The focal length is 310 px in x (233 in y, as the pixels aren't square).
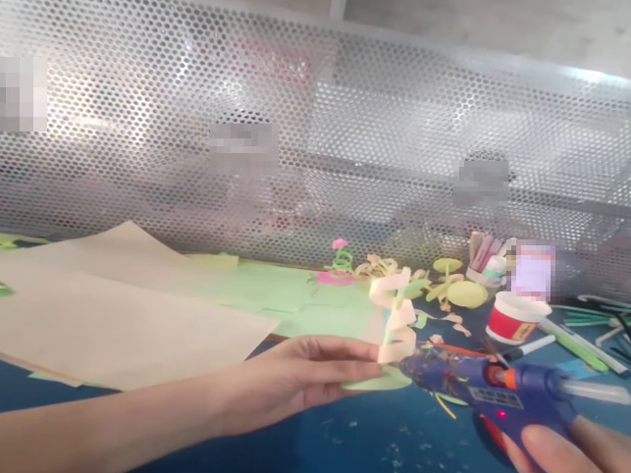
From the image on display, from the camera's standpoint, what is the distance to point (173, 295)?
0.431 m

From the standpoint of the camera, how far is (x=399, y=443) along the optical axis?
0.757ft

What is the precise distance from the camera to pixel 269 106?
127.9cm

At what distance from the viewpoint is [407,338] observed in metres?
0.233

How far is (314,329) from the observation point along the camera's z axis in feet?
1.257

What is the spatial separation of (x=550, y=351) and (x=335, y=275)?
358 mm

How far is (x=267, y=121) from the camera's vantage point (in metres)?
1.309

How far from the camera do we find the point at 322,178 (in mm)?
1319

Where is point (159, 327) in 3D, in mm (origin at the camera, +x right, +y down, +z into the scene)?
(-164, 131, 363)

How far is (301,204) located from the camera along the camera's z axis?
1321 mm

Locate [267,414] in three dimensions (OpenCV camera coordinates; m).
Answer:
(-0.032, 0.161, 0.213)

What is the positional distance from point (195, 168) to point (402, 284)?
4.554 ft

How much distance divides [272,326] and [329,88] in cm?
126.8

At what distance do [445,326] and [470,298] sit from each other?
0.087 metres

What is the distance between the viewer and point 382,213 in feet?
4.251

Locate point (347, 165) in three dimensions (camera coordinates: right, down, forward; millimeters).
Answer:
(139, -386, 1294)

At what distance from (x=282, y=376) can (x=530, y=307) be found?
0.335m
